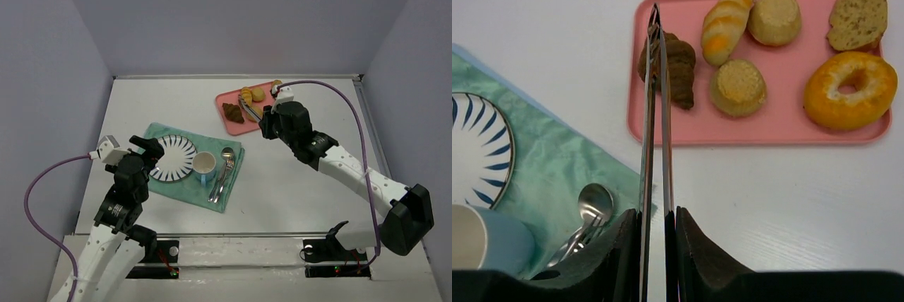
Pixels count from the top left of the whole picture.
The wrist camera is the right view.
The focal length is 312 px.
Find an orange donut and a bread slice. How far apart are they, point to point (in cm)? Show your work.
Orange donut: at (851, 79), depth ≈ 35.1 cm
Bread slice: at (859, 15), depth ≈ 35.9 cm
Gap in the image plane ≈ 7.9 cm
Depth gap = 35.9 - 35.1 = 0.8 cm
Total distance = sqrt(gap in the image plane^2 + depth gap^2) = sqrt(7.9^2 + 0.8^2) = 7.9 cm
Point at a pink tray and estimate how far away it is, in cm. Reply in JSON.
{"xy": [784, 121], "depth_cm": 36.5}
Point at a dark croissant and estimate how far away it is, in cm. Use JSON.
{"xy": [678, 66], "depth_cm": 35.6}
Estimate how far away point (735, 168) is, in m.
0.360
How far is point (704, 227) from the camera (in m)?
0.347
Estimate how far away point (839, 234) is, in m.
0.328
